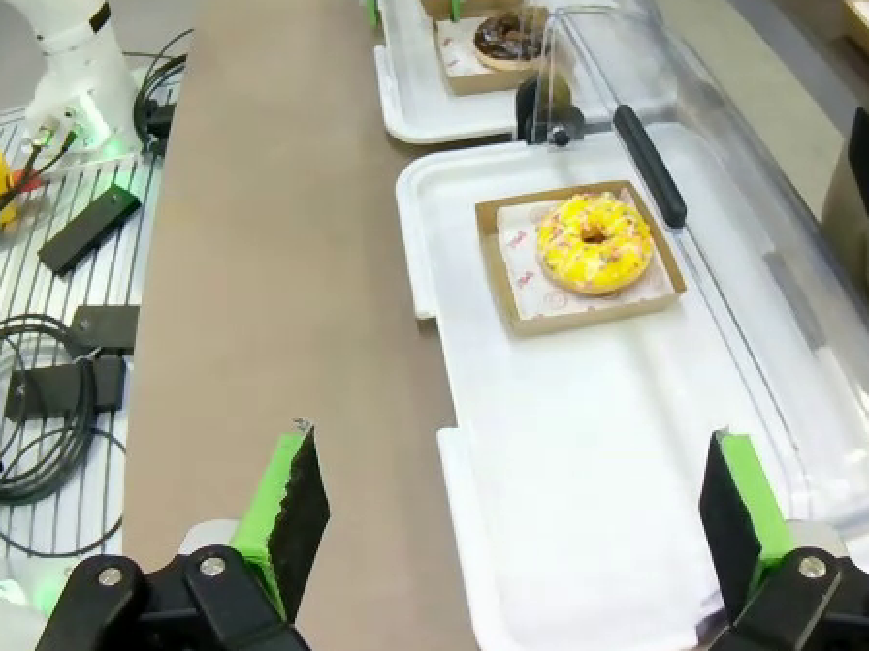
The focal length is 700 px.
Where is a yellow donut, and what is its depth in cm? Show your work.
Pixel: (594, 241)
Opposite edges: (537, 249), (650, 240)
Apparent span = sqrt((650 - 537)^2 + (249 - 240)^2) = 113 px
Physical span: about 9.2 cm
Depth = focal length * physical span / apparent span = 700 * 9.2 / 113 = 57.0 cm
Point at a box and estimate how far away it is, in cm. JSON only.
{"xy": [611, 309], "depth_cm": 52.8}
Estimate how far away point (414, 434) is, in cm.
49.0
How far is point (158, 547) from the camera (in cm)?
43.1
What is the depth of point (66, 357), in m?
0.694
